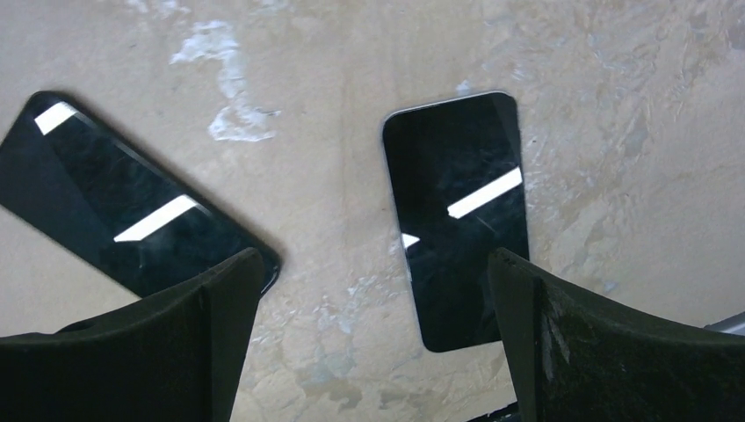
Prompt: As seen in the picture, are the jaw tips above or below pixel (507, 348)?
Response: In the picture, the jaw tips are above pixel (507, 348).

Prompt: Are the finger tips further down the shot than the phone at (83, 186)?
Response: Yes.

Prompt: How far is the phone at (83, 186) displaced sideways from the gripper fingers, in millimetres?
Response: 149 millimetres left, approximately.

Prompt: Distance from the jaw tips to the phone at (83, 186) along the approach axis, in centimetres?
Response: 5.1 centimetres from the fingertips.

